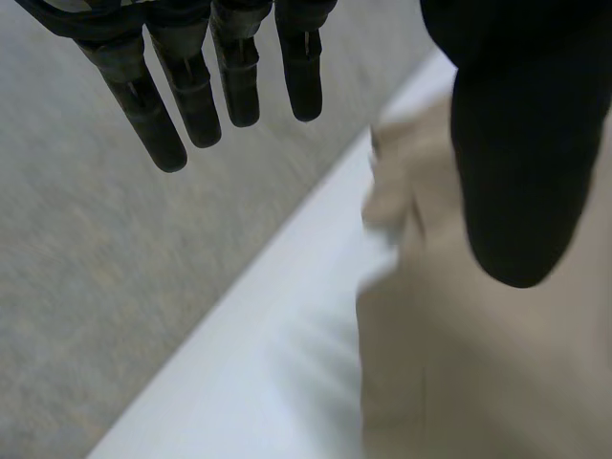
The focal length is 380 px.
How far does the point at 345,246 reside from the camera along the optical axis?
1.341 ft

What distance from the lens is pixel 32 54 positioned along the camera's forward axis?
46.0 cm

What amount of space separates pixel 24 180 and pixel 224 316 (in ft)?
0.996

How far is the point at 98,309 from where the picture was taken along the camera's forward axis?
507 millimetres

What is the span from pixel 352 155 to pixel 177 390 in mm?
435

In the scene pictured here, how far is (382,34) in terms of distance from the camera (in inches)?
26.82

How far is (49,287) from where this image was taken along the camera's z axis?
1.576ft

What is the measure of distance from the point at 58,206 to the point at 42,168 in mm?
50

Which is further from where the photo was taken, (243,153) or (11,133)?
(243,153)

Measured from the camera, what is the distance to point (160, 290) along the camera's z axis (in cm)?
53.9

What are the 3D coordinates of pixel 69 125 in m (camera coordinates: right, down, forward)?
(-0.307, -0.138, 0.480)

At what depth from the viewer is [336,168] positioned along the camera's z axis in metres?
0.638

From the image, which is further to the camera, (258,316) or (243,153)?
(243,153)

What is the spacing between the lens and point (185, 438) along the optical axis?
1.178ft

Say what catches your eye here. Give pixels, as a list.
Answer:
- tan cloth (459,355)

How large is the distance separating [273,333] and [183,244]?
241mm

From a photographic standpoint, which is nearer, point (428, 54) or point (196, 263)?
point (196, 263)

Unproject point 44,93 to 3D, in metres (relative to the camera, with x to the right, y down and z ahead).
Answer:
(-0.330, -0.176, 0.467)
